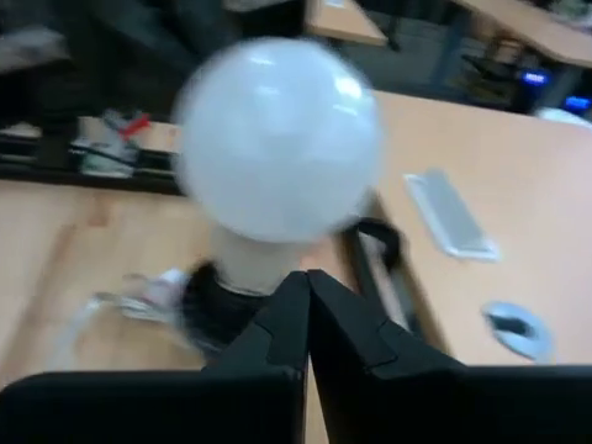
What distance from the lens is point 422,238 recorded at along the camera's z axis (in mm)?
563

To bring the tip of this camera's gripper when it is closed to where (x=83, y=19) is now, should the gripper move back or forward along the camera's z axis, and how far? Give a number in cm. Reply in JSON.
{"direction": "forward", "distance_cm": 4.3}

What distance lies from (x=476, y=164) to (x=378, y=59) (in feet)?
10.215

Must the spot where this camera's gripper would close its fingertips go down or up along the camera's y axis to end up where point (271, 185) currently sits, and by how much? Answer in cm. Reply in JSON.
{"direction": "up", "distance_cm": 2.7}

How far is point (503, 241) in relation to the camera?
1.992 feet

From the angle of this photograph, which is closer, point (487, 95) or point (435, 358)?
point (435, 358)

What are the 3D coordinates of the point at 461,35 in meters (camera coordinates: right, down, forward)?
(1.307, -1.475, 3.197)

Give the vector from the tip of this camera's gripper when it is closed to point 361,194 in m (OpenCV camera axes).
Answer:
(0.013, -0.026, 0.005)

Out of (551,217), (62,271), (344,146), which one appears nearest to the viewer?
(344,146)

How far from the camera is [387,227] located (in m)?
0.516

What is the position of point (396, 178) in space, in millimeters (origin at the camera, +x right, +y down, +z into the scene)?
(167, -73, 677)

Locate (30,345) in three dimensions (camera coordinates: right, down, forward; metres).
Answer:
(-0.225, 0.105, 0.327)

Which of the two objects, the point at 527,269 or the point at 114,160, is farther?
the point at 527,269

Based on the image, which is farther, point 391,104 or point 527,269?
point 391,104

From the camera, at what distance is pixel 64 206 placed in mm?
458

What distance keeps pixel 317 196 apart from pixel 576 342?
513 mm

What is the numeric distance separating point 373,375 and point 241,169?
6.3 cm

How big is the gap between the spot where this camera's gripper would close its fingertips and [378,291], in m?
0.361

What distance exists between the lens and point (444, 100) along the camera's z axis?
3220 mm

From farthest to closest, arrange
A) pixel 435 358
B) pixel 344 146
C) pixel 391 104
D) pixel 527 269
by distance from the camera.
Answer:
pixel 391 104, pixel 527 269, pixel 344 146, pixel 435 358

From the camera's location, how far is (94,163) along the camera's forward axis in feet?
1.617

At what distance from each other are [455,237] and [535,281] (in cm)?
11.8

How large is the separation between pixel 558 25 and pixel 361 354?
3397mm

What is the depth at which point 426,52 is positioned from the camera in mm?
4015

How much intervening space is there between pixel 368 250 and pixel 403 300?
72 mm

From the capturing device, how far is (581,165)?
907mm

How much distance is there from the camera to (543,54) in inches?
88.53
